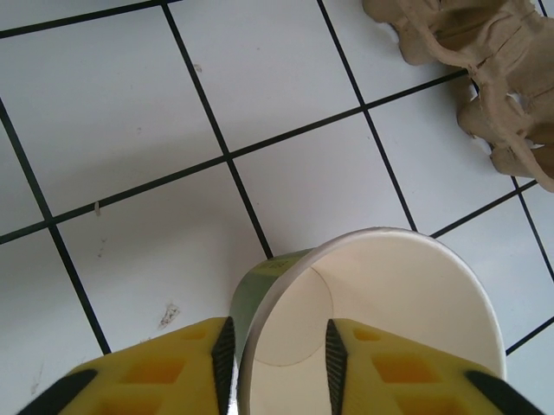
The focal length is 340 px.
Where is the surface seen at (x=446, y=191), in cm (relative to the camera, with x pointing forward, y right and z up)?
(24.3, 12.2, 1.3)

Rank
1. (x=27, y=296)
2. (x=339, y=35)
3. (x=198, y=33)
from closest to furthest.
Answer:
(x=27, y=296), (x=198, y=33), (x=339, y=35)

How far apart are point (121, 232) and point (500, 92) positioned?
0.811 ft

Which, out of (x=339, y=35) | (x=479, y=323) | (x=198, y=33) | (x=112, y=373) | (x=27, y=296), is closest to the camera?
(x=112, y=373)

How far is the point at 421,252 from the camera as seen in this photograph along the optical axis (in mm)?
111

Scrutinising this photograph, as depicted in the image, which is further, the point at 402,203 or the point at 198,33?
the point at 402,203

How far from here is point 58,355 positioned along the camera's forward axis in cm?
17.1

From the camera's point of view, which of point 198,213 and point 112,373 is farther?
point 198,213

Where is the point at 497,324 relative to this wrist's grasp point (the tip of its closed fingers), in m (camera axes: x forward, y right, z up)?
(0.017, 0.071, -0.003)

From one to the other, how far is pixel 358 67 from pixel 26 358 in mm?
256

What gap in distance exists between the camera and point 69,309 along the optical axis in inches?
6.85

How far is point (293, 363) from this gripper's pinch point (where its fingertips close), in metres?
0.118

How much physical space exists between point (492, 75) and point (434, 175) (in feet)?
0.231

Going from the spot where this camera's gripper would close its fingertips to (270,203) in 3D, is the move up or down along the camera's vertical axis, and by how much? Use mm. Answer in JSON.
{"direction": "up", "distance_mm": 38}

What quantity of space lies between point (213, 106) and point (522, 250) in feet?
0.811

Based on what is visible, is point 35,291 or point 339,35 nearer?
point 35,291

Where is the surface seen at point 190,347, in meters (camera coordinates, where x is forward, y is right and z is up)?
(0.074, -0.018, -0.030)

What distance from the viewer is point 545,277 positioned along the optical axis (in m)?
0.260

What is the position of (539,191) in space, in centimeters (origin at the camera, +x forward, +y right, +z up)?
(26.6, 20.8, 1.4)

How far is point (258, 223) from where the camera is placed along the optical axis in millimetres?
204

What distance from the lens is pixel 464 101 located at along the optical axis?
25.4 centimetres

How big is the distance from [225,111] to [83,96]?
0.253 feet

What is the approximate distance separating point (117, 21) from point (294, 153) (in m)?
0.127

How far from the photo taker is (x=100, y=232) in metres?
0.181

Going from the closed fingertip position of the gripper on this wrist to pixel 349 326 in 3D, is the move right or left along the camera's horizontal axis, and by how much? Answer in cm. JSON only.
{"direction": "right", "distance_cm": 1.7}

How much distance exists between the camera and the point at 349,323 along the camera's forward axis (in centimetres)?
8.6

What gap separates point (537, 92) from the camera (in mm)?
253
